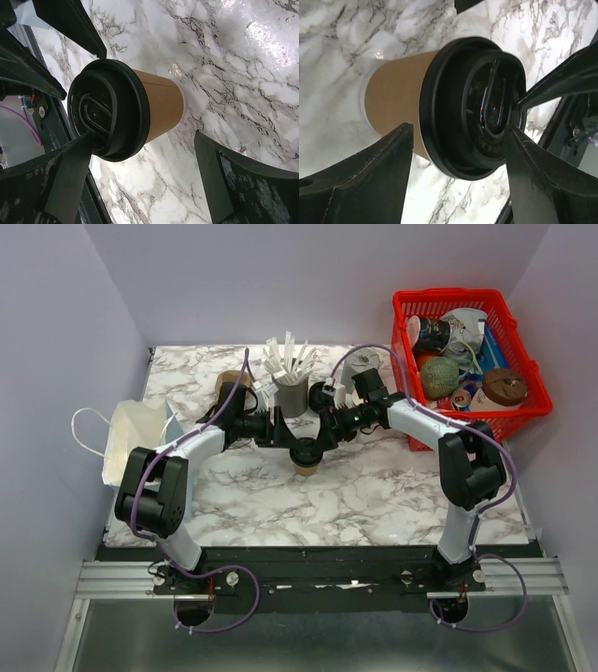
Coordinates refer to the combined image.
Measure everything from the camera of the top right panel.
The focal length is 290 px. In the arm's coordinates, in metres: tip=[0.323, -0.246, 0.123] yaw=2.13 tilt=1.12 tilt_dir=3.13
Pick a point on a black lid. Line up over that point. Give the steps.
Black lid: at (468, 109)
Going straight down, the gripper lands at: (458, 130)
Error right in the image ≈ 0.005 m
Error up in the image ≈ 0.010 m
Image right, in the arm's axes = (cos(yaw), sin(yaw)) = (cos(2.13), sin(2.13)) = (-0.531, 0.848)
Image up, in the arm's axes = (-sin(yaw), cos(yaw)) = (-0.848, -0.531)
Move = error right · image right + error up · image up = 0.005 · (-0.531, 0.848) + 0.010 · (-0.848, -0.531) = (-0.011, -0.001) m
Goal = tip + move = (0.323, -0.246) + (-0.011, -0.001) = (0.312, -0.247) m
Length of the move = √((-0.011)² + (-0.001)²) = 0.011 m
Already lined up (within 0.02 m)? 0.011 < 0.02, so yes
